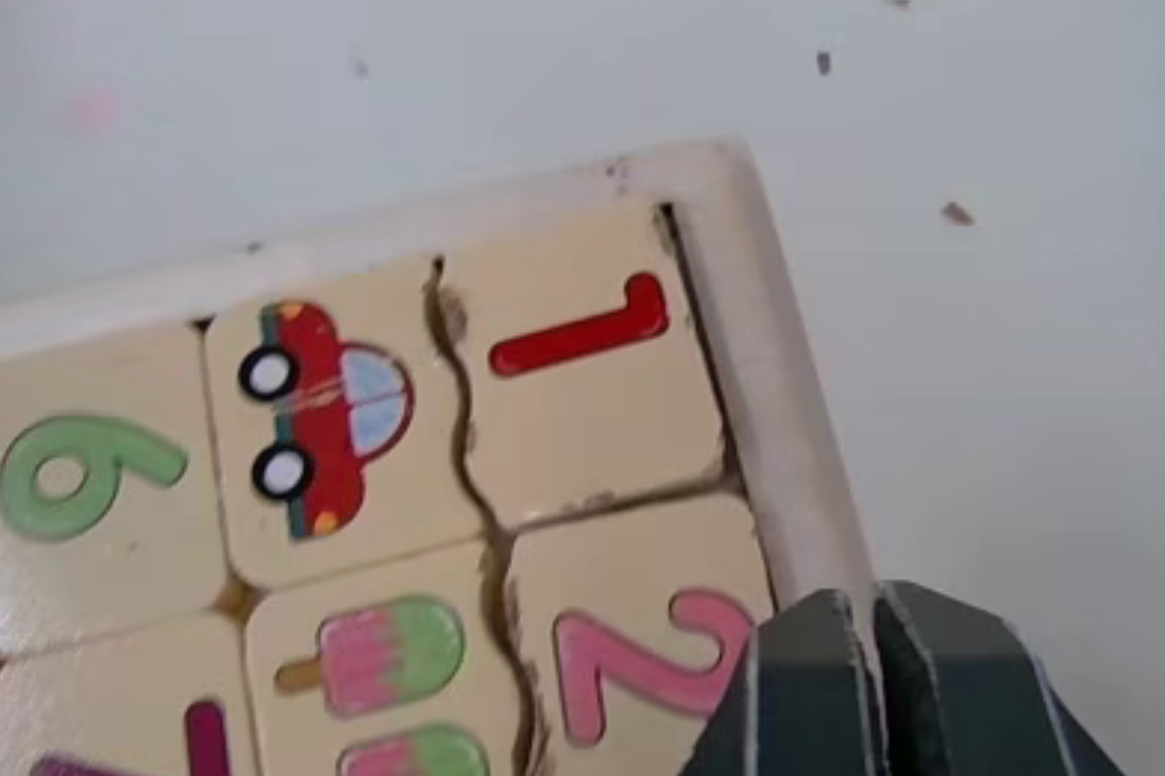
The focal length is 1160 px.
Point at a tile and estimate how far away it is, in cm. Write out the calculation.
Position in the image: (387, 706)
Opposite edges: (263, 762), (522, 704)
Size in the image = √((522 - 263)² + (762 - 704)²) = 265 px
Physical size ≈ 2.8 cm
Distance = focal length × physical size / size in the image = 1160 × 2.8 / 265 = 12.3 cm
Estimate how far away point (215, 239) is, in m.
0.140
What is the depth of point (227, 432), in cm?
13.1
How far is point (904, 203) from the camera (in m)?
0.138
